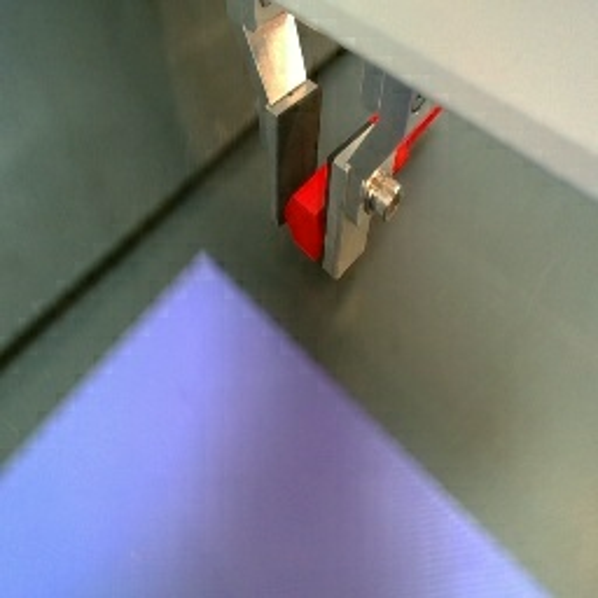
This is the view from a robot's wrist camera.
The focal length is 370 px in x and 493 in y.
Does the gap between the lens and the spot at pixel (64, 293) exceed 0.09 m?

Yes.

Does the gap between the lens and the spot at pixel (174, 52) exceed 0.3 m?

No.

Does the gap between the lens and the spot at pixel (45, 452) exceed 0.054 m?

Yes.

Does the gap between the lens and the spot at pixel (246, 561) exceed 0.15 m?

No.

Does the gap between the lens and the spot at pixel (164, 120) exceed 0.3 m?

No.

